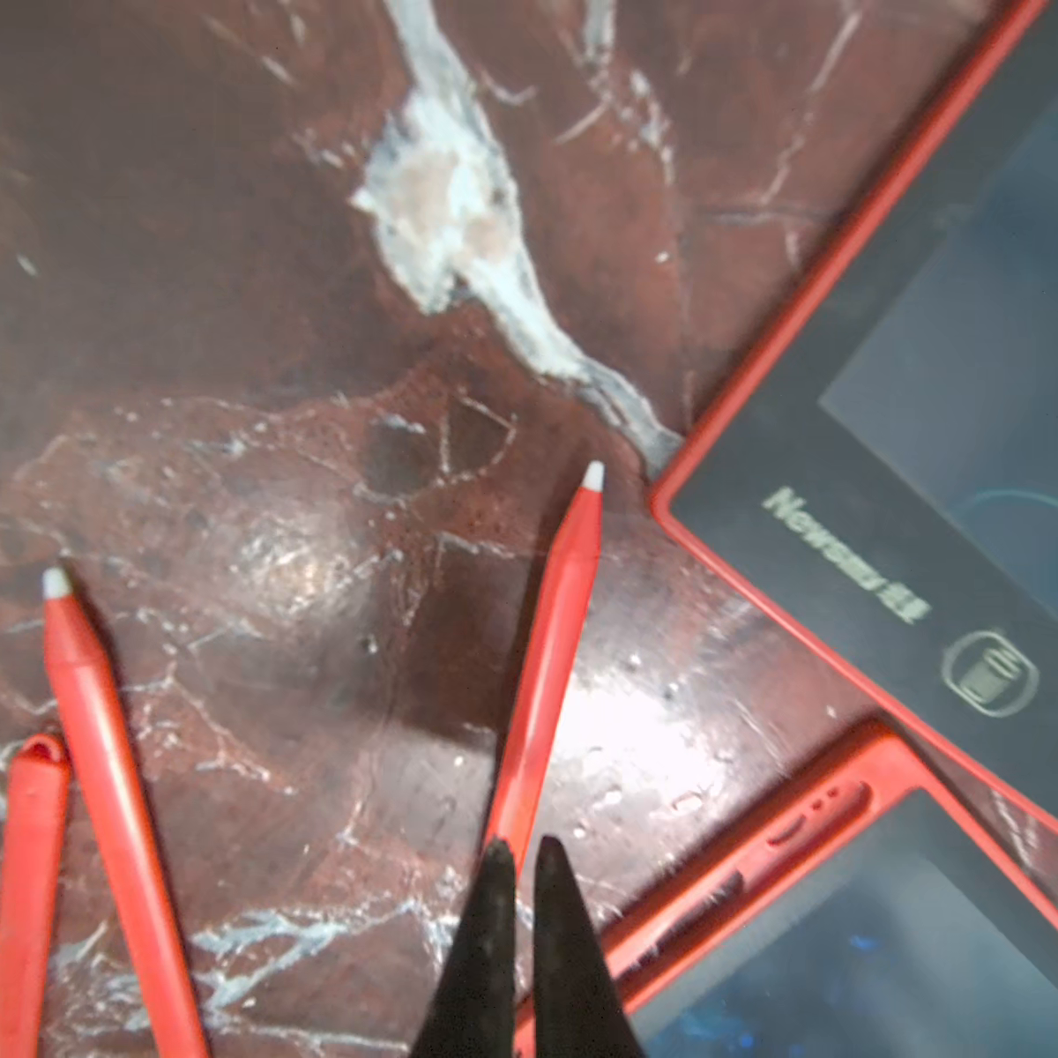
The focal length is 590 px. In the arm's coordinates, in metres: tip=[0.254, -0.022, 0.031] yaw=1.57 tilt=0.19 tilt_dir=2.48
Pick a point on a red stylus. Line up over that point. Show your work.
Red stylus: pixel (79, 670)
Where the gripper would land: (513, 793)
Offset right in the picture ~ -0.069 m
Offset up in the picture ~ 0.028 m
Picture right, in the arm's axes = (cos(yaw), sin(yaw)) = (cos(1.57), sin(1.57)) = (0.001, 1.000)
Picture up, in the arm's axes = (-sin(yaw), cos(yaw)) = (-1.000, 0.001)
Move = offset right * picture right + offset up * picture up = -0.069 * (0.001, 1.000) + 0.028 * (-1.000, 0.001) = (-0.028, -0.069) m
New position = tip + move = (0.254, -0.022) + (-0.028, -0.069) = (0.226, -0.091) m
Distance to move = sqrt((-0.028)**2 + (-0.069)**2) = 0.074 m
Lined up before moving (within 0.02 m)? 0.074 >= 0.02, so no
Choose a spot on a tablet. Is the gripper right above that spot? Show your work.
Tablet: pixel (1026, 465)
Where the gripper would land: (513, 793)
Offset right in the picture ~ 0.084 m
Offset up in the picture ~ 0.056 m
Picture right, in the arm's axes = (cos(yaw), sin(yaw)) = (cos(1.57), sin(1.57)) = (0.001, 1.000)
Picture up, in the arm's axes = (-sin(yaw), cos(yaw)) = (-1.000, 0.001)
Move = offset right * picture right + offset up * picture up = 0.084 * (0.001, 1.000) + 0.056 * (-1.000, 0.001) = (-0.056, 0.084) m
New position = tip + move = (0.254, -0.022) + (-0.056, 0.084) = (0.198, 0.062) m
Distance to move = sqrt((-0.056)**2 + 0.084**2) = 0.101 m
Lined up (within 0.02 m)? 0.101 >= 0.02, so no
